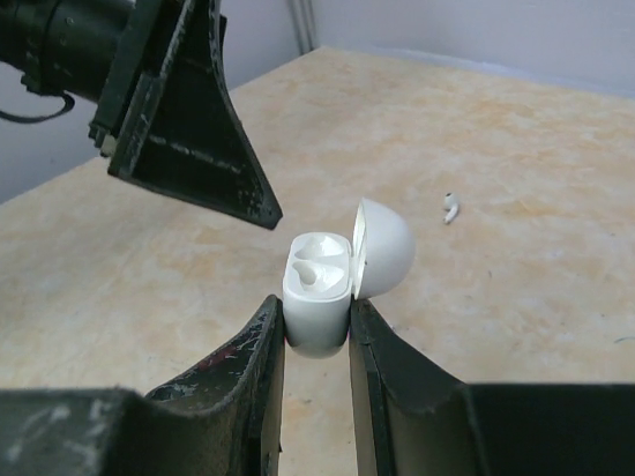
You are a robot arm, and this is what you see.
(1) So how far away from us is the point at x=408, y=175 in this picture?
(a) 31.2 inches (b) 19.2 inches
Solution: (b) 19.2 inches
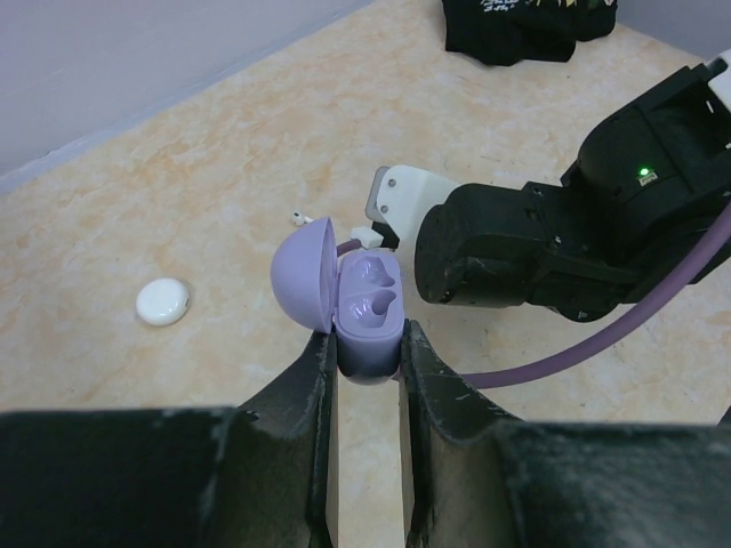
(2) So how far away from us is the point at x=61, y=180 in this picture?
(a) 21.3 inches (b) 13.9 inches (c) 50.0 inches (d) 32.7 inches
Solution: (a) 21.3 inches
